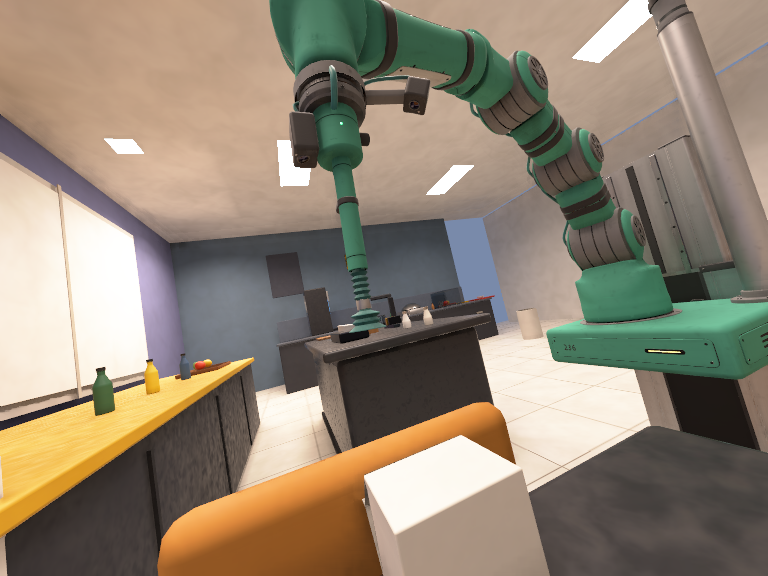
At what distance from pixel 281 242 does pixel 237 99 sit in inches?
154.29

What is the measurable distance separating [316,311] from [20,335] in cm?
381.4

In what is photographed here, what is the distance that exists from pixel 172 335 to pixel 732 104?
376.94 inches

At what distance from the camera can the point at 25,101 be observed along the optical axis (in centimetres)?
233.4

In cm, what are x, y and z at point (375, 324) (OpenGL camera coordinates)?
(-0.7, -3.1, -23.4)

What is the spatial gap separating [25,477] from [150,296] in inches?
195.36

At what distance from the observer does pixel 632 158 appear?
507.1 centimetres

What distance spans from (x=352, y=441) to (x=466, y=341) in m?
0.873

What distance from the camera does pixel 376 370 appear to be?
4.983 ft

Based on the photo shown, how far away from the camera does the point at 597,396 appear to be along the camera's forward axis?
226.5 centimetres

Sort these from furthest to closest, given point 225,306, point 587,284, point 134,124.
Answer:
point 225,306 > point 134,124 > point 587,284

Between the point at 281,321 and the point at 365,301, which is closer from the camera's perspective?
the point at 365,301

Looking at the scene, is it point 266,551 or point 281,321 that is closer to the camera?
point 266,551

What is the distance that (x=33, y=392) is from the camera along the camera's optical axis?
211.8 cm

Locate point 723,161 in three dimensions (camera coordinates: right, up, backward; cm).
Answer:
(62.9, 23.4, -51.2)

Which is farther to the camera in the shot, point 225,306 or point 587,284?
point 225,306

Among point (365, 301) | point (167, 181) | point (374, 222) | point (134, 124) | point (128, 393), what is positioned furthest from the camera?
point (374, 222)

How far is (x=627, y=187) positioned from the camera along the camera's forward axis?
0.721 metres

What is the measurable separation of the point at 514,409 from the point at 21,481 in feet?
8.707

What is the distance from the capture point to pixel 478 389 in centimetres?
169.9

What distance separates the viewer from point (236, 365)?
9.054ft

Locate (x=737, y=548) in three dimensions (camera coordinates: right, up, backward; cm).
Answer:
(29.4, -21.7, -23.0)

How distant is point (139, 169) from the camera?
134.68 inches
